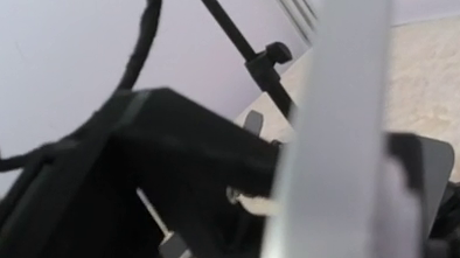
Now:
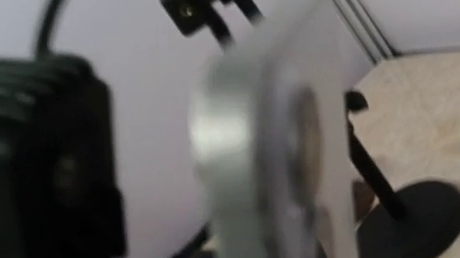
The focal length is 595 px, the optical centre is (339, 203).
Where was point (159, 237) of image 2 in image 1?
hidden
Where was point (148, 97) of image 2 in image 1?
[97, 73]
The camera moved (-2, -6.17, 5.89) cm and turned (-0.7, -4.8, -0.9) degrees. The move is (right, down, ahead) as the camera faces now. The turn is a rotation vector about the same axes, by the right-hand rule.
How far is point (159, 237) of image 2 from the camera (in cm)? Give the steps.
In image 1: hidden, so can't triangulate
Depth: about 85.2 cm
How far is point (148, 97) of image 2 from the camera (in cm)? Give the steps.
In image 1: (97, 73)
Lens distortion: too large to triangulate
Depth: about 81.7 cm
